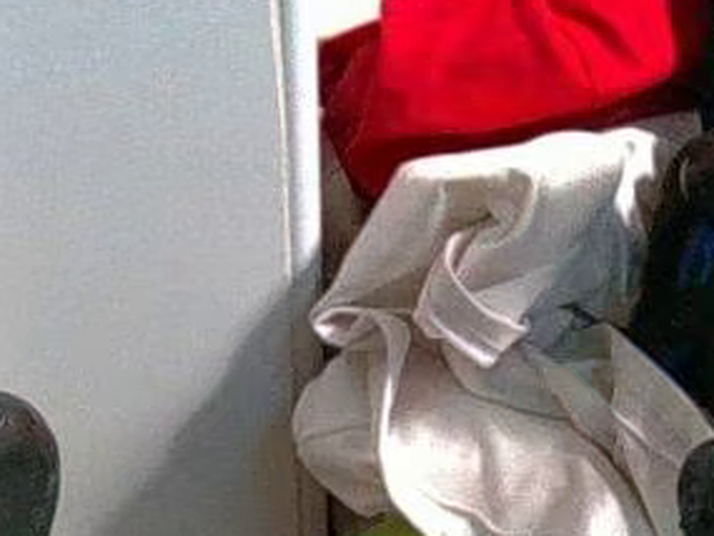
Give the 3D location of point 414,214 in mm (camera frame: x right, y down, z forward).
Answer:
(17, -16, 319)

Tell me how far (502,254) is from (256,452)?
0.425 ft

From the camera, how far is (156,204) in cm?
31.7

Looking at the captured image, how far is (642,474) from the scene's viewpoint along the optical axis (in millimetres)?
268

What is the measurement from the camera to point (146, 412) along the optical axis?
1.164ft

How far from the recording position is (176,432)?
362mm

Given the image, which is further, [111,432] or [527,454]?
[111,432]

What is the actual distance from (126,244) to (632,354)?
156mm

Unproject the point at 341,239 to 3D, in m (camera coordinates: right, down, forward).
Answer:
(-0.005, -0.009, 0.344)

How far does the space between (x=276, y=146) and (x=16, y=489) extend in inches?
9.38

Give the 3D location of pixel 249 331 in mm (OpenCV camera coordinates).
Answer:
(-37, 22, 347)

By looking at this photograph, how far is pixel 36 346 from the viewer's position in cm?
33.2

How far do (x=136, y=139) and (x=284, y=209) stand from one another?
0.053 metres

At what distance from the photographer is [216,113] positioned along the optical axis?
0.309m

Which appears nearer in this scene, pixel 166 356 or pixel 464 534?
pixel 464 534

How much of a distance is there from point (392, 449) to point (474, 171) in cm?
8.7

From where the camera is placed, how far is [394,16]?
13.43 inches

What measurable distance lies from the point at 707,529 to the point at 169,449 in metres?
0.286

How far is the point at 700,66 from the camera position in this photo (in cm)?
35.2

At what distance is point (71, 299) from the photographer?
1.071ft
